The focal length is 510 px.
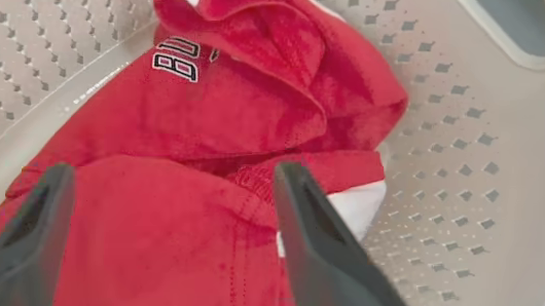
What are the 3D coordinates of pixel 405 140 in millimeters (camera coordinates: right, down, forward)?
(64, -6, 265)

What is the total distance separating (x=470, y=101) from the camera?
0.227 metres

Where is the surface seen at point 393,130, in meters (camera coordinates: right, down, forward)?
(0.059, -0.011, 0.268)

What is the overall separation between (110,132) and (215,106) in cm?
4.8

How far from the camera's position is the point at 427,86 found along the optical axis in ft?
0.771

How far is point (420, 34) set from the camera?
0.218m

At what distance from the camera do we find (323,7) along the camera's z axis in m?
0.222

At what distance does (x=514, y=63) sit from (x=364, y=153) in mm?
71

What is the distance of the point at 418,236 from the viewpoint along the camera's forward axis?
274 millimetres

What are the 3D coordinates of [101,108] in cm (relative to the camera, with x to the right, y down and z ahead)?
(-7.6, -2.0, 21.6)

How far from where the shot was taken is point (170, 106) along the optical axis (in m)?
0.218

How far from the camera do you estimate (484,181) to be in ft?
0.795

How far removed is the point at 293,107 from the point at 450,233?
0.099 m

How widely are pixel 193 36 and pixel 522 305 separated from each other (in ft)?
0.566

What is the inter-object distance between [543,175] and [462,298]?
2.63 inches

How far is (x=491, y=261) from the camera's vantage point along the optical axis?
24.3 cm

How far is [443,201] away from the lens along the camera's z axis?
10.33 inches
